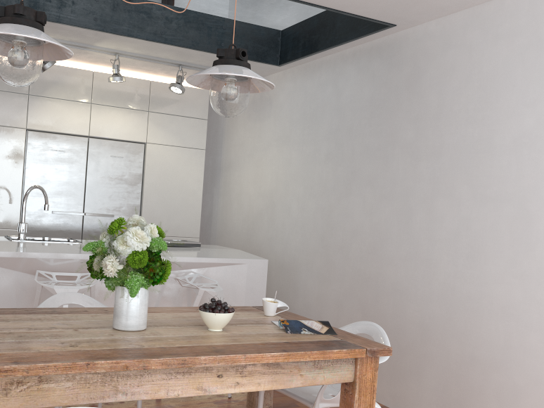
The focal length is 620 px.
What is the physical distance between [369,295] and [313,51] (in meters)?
1.97

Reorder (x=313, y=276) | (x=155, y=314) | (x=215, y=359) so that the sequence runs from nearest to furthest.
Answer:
1. (x=215, y=359)
2. (x=155, y=314)
3. (x=313, y=276)

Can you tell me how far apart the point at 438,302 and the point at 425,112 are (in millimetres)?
1192

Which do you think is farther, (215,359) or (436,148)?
(436,148)

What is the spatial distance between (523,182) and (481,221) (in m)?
0.34

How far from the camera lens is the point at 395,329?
4099 millimetres

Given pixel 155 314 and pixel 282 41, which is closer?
pixel 155 314

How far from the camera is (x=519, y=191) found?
131 inches

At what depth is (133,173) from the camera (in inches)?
240

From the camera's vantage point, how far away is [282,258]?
17.8 ft

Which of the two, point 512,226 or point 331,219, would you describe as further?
point 331,219

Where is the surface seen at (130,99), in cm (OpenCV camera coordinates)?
(-138, -102, 605)

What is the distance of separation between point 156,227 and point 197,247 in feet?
8.26

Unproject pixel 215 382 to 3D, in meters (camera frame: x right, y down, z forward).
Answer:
(-0.19, 0.61, 2.12)

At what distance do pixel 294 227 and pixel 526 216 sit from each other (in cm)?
231

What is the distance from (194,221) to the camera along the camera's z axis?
640 cm

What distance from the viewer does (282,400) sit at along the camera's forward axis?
406 centimetres

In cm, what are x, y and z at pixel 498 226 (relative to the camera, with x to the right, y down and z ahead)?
(123, 13, 344)

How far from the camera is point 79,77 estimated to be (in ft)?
19.0

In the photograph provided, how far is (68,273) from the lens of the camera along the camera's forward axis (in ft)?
12.9

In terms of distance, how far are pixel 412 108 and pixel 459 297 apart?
1.26 metres

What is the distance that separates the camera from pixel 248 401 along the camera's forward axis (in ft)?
10.3

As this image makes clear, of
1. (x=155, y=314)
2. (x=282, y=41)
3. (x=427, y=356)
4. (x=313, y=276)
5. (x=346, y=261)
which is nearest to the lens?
(x=155, y=314)
